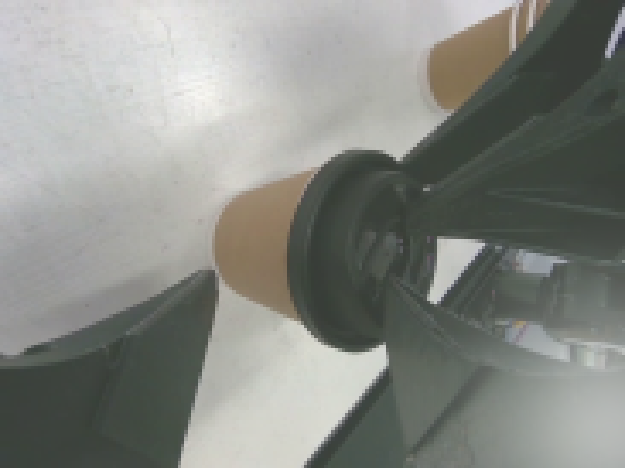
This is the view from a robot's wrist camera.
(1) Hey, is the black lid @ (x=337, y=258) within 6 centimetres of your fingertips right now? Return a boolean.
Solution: True
